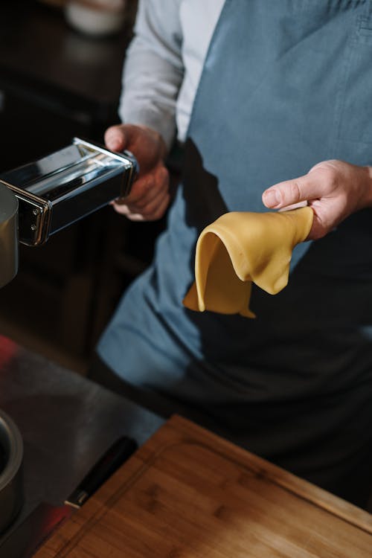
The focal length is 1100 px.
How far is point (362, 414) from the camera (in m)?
1.58
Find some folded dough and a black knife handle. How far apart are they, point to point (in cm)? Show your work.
Folded dough: pixel (244, 257), depth: about 114.8 cm
Black knife handle: pixel (103, 470), depth: about 127.9 cm
Difference across the image: about 29.0 cm
Depth difference = 127.9 - 114.8 = 13.1 cm
Total distance = sqrt(difference across the image^2 + depth difference^2) = sqrt(29.0^2 + 13.1^2) = 31.8 cm
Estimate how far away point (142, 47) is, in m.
1.68
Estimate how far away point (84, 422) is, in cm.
137.4
